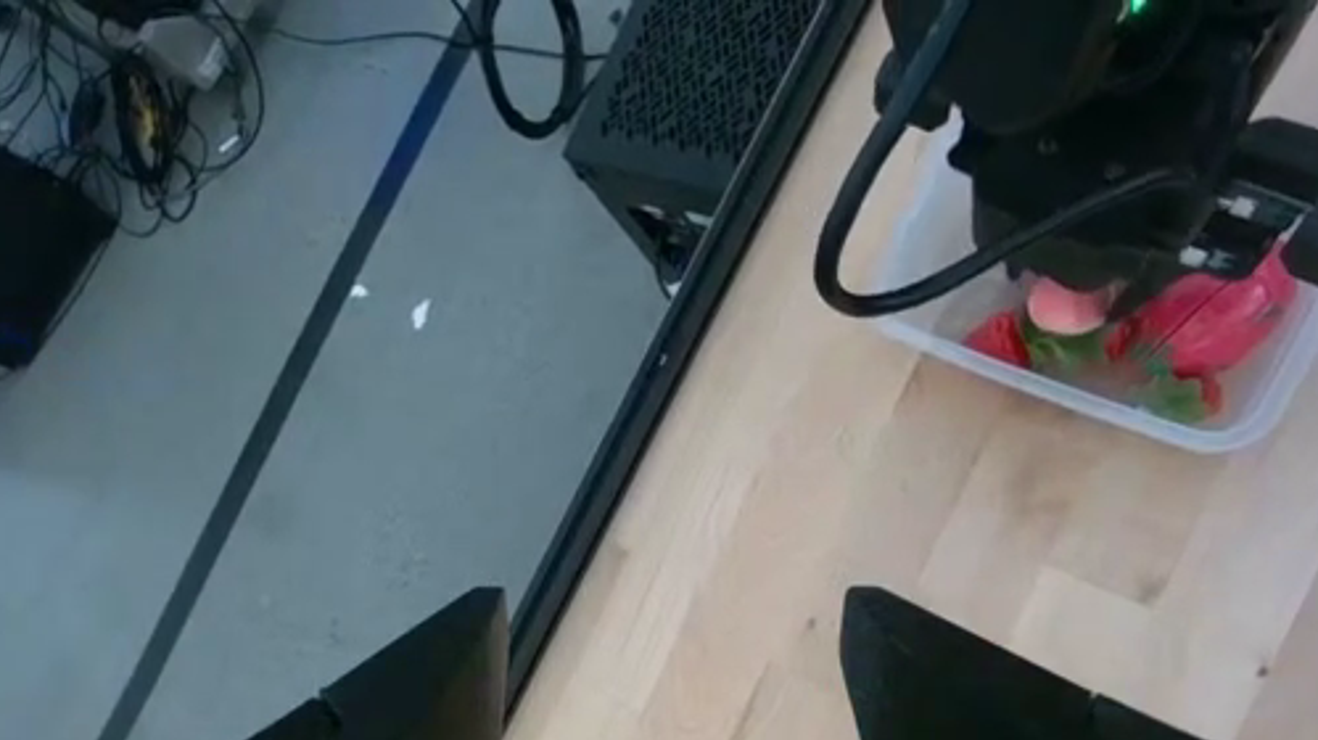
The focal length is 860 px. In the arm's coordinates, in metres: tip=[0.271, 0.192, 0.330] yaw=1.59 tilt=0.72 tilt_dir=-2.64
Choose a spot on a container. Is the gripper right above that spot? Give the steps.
Container: at (933, 228)
Going straight down, the gripper lands at: (895, 701)
Offset right in the picture ≈ 0.042 m
Offset up in the picture ≈ 0.220 m
Picture right, in the arm's axes = (cos(yaw), sin(yaw)) = (cos(1.59), sin(1.59)) = (-0.019, 1.000)
Picture up, in the arm's axes = (-sin(yaw), cos(yaw)) = (-1.000, -0.019)
Move = offset right × picture right + offset up × picture up = 0.042 × (-0.019, 1.000) + 0.220 × (-1.000, -0.019) = (-0.221, 0.038) m
Target = tip + move = (0.271, 0.192) + (-0.221, 0.038) = (0.050, 0.230) m
Length of the move = √((-0.221)² + 0.038²) = 0.224 m
Lined up (within 0.02 m)? 0.224 ≥ 0.02, so no
